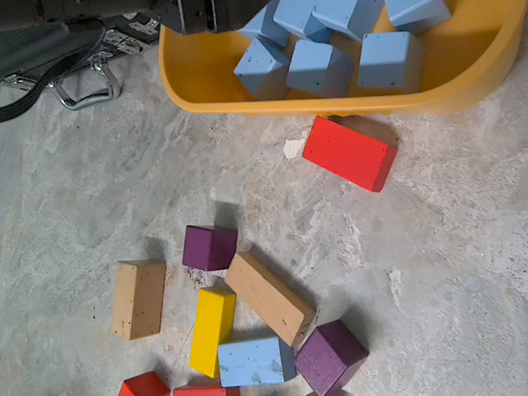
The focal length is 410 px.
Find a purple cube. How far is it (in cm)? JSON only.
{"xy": [327, 361], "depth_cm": 24.5}
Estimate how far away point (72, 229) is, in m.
0.455
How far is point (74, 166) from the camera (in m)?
0.465
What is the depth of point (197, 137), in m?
0.363
